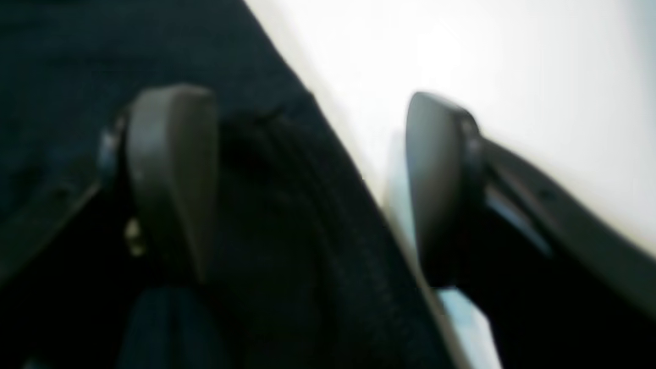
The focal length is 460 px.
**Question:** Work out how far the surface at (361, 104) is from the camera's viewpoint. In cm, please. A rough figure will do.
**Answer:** Approximately 13 cm.

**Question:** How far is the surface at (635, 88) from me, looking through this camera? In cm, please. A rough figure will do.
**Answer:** Approximately 13 cm.

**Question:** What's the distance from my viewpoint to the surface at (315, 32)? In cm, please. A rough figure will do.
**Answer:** Approximately 14 cm.

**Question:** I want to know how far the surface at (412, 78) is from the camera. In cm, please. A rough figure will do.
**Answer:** Approximately 13 cm.

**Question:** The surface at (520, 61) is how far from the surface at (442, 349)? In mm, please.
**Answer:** Approximately 82 mm.

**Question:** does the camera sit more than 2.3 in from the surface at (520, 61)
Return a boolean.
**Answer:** True

